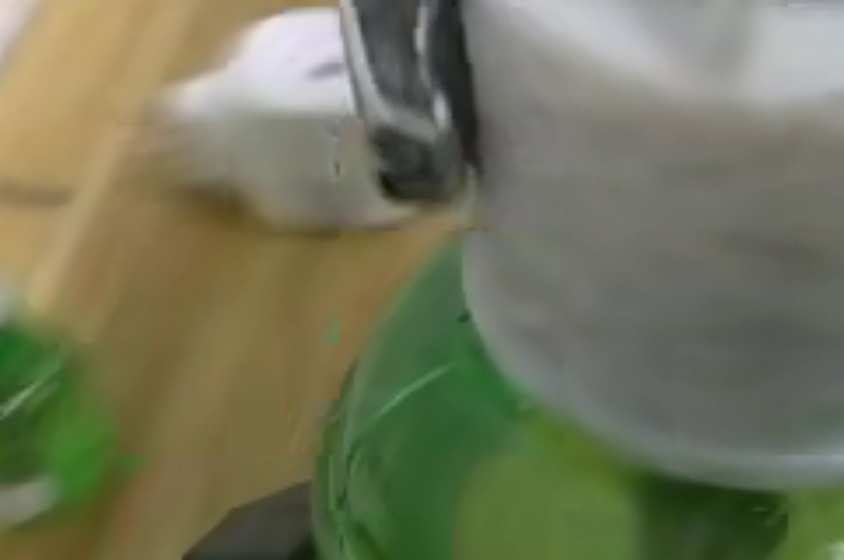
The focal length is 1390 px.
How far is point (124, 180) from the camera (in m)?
0.392
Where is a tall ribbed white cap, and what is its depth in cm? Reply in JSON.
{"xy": [793, 225], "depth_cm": 5.1}
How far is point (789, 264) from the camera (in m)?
0.052
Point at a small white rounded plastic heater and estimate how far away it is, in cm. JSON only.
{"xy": [274, 124], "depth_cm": 34.4}
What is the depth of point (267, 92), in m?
0.344
